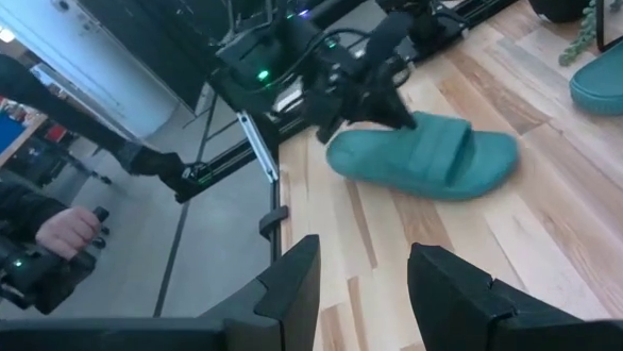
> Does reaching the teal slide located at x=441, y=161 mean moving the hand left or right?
right
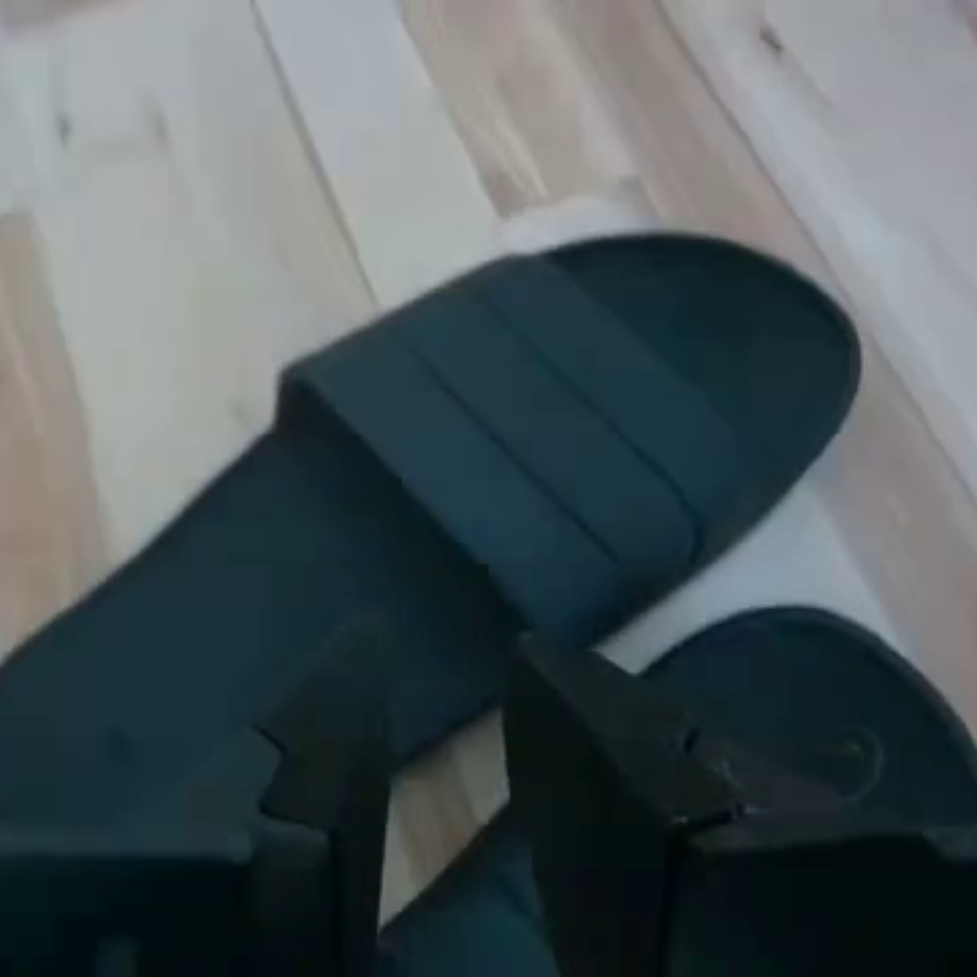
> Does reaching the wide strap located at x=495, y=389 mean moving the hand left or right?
right
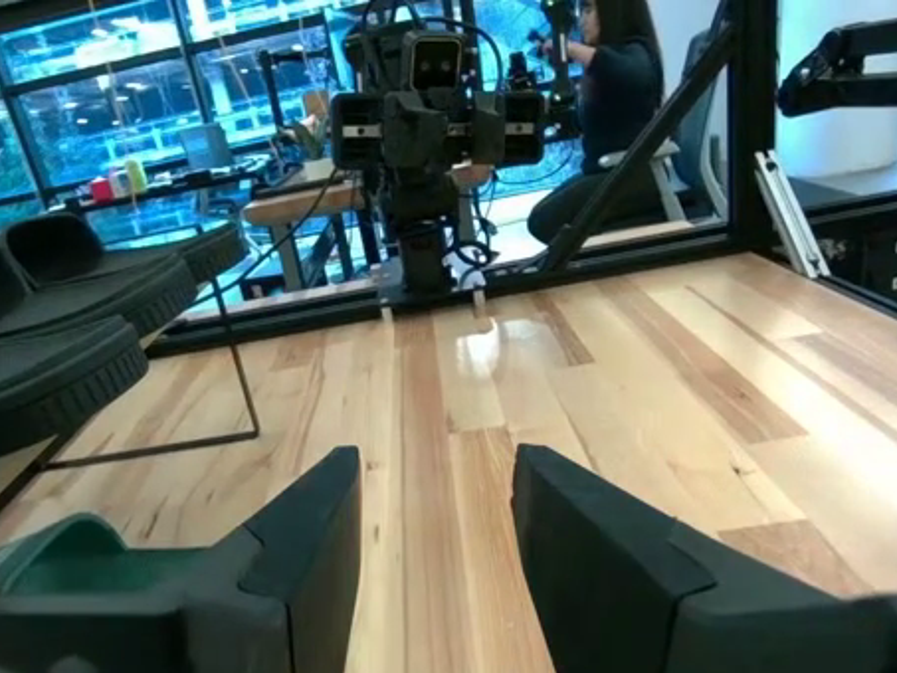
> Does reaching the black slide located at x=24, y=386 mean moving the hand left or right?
left
